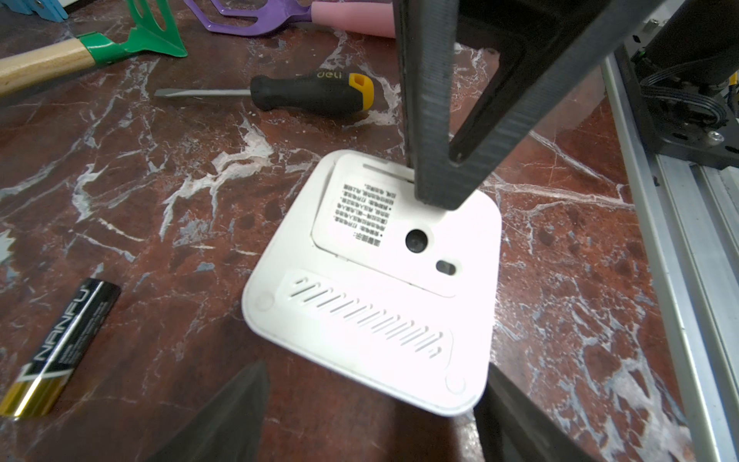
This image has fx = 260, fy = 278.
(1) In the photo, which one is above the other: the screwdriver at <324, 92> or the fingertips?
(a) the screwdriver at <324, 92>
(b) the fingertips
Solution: a
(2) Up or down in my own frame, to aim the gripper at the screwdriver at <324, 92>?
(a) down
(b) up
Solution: b
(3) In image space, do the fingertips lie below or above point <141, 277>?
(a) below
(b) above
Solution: a
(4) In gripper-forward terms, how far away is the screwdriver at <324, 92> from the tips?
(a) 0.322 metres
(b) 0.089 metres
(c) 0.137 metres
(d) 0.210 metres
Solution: c
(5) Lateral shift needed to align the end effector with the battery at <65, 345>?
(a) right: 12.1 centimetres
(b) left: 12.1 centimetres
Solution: b
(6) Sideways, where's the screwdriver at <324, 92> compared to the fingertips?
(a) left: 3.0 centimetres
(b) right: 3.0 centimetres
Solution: a
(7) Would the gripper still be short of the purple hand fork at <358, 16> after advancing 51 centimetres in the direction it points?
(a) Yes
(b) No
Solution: b
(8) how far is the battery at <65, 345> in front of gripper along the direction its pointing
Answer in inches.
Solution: 0.4 inches
